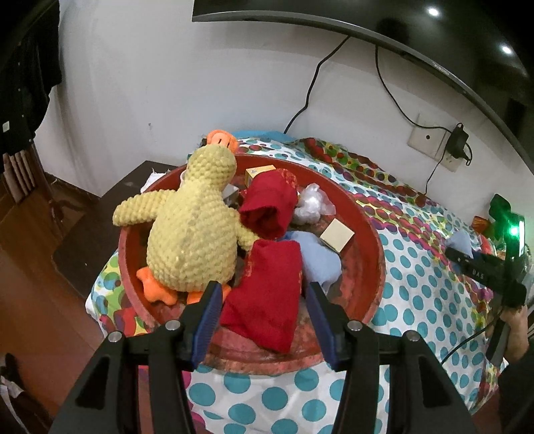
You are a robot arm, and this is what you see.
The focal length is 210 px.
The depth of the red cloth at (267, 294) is 16.7 cm.
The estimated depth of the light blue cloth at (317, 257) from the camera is 20.4 cm.
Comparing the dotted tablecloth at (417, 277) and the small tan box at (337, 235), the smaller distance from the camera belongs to the small tan box.
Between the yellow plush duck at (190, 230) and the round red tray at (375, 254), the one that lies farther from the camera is the round red tray.
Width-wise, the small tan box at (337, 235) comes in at 2.8 cm.
